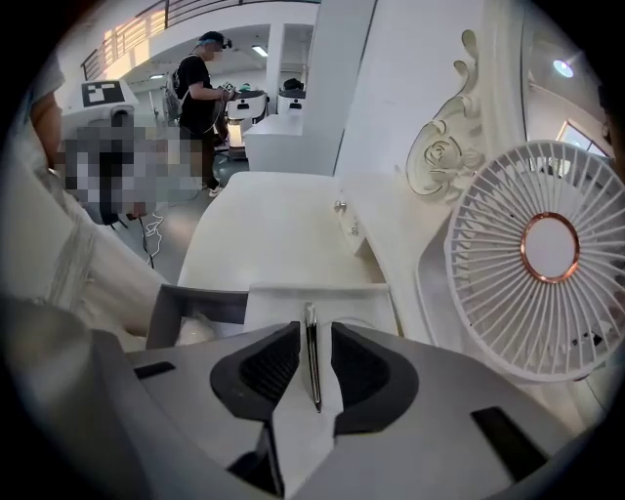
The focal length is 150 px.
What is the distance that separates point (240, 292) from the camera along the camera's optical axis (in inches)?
5.34

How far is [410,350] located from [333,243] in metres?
0.225

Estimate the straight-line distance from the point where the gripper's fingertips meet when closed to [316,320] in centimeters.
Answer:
2.2

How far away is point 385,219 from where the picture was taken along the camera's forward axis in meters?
0.199

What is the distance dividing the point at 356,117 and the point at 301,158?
0.433 meters

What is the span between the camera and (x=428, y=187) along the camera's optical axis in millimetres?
201

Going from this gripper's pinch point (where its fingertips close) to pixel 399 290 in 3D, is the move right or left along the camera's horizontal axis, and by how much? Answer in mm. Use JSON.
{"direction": "right", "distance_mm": 94}

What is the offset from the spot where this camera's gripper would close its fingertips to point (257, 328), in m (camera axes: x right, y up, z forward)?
(-0.043, -0.014, 0.007)

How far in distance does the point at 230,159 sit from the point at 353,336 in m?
2.900

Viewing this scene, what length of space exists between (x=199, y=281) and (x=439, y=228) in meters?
0.330

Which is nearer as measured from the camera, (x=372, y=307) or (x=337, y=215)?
(x=372, y=307)

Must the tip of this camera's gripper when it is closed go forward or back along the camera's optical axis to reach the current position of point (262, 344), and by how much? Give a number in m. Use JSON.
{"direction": "back", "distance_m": 0.038}

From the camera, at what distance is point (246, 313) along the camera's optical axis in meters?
0.121

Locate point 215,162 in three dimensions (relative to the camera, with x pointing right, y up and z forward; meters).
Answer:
(-1.699, 1.512, 2.000)

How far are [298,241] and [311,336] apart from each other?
18.2 cm

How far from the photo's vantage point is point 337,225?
0.306 metres

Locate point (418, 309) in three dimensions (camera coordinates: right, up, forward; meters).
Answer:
(0.103, -0.058, 0.123)

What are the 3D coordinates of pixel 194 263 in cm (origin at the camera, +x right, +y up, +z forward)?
(-20.7, -2.1, 21.1)

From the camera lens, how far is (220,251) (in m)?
0.233

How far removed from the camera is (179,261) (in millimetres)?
993

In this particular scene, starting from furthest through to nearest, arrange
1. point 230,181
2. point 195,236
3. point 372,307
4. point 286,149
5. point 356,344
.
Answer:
1. point 286,149
2. point 230,181
3. point 195,236
4. point 372,307
5. point 356,344

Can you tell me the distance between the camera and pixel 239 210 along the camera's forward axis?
29.8 cm

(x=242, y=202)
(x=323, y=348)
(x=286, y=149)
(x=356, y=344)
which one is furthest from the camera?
(x=286, y=149)

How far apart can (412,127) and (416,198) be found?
18.8 cm

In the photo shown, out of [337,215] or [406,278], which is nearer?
[406,278]

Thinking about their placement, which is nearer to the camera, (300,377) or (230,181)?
(300,377)

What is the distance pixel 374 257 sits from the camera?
26.0 centimetres
